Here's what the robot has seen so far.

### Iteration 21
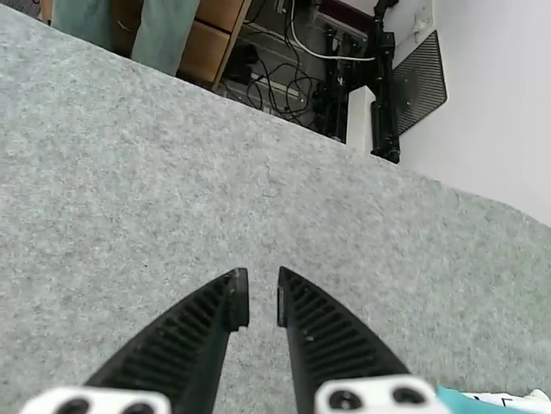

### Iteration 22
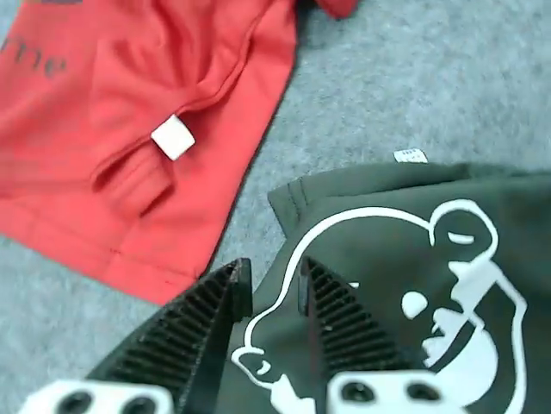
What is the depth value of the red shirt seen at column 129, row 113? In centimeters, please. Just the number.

18.4

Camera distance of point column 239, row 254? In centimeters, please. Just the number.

19.8

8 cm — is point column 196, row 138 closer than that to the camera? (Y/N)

N.

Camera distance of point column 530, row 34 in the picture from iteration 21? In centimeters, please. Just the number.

88.8

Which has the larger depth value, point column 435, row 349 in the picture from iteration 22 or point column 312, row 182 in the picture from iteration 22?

point column 312, row 182 in the picture from iteration 22

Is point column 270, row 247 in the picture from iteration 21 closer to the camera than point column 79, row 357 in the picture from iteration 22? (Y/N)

N.

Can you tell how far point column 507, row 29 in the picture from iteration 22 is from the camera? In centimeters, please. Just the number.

20.5

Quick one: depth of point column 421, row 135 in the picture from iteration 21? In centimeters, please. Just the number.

113.8

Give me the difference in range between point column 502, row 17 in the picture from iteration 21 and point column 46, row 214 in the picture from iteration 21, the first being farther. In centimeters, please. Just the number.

71.3

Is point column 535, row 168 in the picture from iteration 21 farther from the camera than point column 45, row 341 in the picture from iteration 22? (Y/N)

Y.

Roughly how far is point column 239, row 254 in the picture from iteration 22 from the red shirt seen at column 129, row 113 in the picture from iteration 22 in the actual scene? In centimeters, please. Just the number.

8.6

